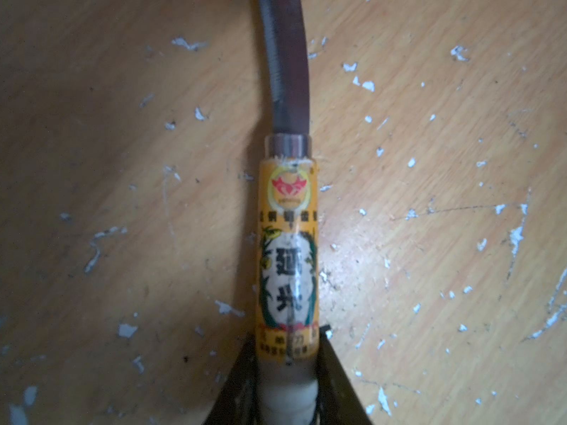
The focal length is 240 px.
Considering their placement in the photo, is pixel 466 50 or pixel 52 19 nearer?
pixel 52 19

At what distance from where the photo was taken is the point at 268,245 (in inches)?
3.13

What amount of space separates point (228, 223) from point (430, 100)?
10.1 cm

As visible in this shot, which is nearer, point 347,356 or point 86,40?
point 86,40

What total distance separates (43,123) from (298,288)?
0.100m

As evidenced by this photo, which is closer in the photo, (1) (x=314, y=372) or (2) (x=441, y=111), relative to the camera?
(1) (x=314, y=372)

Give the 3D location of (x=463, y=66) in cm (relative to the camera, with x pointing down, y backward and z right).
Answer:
(-6.2, -10.9, 8.2)

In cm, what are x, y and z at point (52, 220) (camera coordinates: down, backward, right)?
(0.2, -8.2, -8.0)

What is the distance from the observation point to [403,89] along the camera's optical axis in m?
0.104

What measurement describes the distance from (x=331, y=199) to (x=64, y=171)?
9.8cm

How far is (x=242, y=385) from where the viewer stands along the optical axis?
0.069m

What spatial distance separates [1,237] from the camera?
0.079m

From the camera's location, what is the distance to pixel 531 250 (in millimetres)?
121

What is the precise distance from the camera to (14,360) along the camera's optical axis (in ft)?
0.267

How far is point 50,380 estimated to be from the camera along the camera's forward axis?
3.29 inches

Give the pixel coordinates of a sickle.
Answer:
(289, 96)

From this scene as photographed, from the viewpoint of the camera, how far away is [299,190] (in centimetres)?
7.9

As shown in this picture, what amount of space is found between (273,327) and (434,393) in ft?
0.313
